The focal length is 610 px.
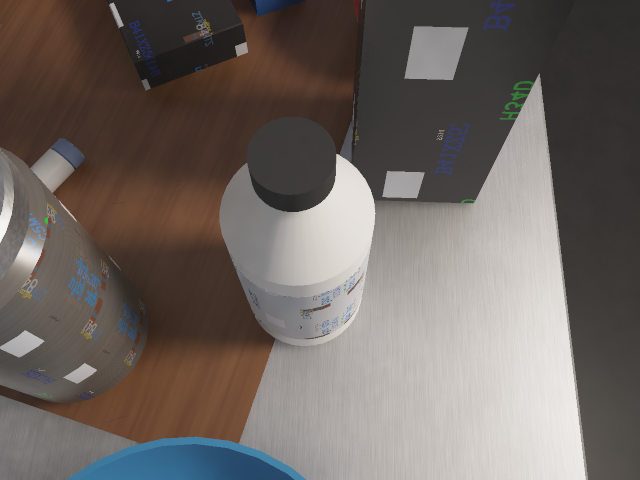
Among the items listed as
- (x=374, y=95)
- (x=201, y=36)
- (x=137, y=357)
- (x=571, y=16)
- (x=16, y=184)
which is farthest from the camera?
(x=571, y=16)

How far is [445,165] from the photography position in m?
0.32

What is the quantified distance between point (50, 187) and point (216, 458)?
7.33 inches

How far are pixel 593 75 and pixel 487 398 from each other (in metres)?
1.38

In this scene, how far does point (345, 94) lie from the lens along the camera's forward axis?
38.7 centimetres

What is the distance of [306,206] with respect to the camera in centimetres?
20.7

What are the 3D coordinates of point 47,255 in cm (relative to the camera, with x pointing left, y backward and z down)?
(9.3, -20.7, 0.5)

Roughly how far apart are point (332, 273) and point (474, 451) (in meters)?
0.14

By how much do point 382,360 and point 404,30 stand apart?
0.560 ft

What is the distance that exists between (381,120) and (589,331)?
110.3cm

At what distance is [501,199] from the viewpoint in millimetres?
358

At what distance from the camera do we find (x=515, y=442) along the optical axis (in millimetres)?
306

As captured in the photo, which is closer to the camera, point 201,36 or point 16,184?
point 16,184

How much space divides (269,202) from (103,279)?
96mm

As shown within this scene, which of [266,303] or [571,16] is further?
[571,16]

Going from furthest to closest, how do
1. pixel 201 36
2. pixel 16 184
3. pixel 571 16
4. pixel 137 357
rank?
1. pixel 571 16
2. pixel 201 36
3. pixel 137 357
4. pixel 16 184

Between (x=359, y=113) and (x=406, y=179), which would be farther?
(x=406, y=179)

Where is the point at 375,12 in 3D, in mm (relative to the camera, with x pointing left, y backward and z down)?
(-20, -219, -82)

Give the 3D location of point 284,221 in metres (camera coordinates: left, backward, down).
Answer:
(0.013, -0.215, -0.007)

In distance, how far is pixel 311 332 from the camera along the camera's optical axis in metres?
0.30

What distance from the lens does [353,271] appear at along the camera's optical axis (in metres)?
0.24

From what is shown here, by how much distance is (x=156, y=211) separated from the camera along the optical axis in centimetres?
35.6

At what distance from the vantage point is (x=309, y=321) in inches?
11.01
